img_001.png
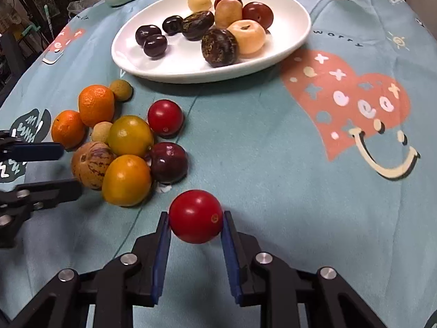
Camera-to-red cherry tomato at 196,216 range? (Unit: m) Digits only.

0.103

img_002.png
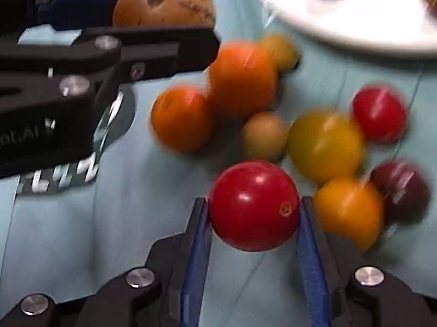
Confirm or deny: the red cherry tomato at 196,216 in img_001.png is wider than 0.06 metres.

no

